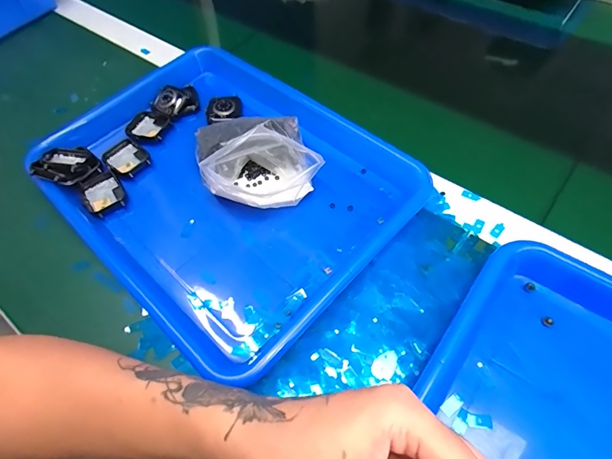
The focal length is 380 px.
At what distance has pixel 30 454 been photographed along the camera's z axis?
22.9 cm

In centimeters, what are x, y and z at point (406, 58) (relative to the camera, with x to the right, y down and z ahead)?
(45.3, -77.7, 176.4)

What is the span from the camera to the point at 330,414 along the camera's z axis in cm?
17.6

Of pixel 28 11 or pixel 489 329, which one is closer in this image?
pixel 489 329

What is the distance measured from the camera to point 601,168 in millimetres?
1889

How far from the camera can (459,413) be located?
0.834ft

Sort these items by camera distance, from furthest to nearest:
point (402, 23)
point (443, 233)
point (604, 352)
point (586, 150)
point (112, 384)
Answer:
1. point (586, 150)
2. point (402, 23)
3. point (443, 233)
4. point (604, 352)
5. point (112, 384)

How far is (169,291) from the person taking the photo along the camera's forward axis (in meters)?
0.322

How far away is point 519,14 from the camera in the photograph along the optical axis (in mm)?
562

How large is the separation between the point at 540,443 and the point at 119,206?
38.2cm

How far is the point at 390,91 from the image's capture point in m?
1.793

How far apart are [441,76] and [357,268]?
1710 mm

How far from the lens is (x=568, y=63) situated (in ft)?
5.543

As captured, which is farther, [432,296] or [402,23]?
[402,23]

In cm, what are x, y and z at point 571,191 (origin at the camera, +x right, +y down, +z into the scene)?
(131.1, -18.9, 194.1)

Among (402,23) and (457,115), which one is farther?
(457,115)

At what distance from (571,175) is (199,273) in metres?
2.150

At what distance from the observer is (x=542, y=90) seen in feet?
5.691

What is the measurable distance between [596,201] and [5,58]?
7.573ft

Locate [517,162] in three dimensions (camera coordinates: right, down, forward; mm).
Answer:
(1028, -325, 1904)

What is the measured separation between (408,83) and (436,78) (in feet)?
0.404

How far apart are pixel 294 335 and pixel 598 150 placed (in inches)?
85.28

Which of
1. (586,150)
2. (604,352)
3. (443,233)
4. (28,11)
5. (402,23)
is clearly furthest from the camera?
(586,150)
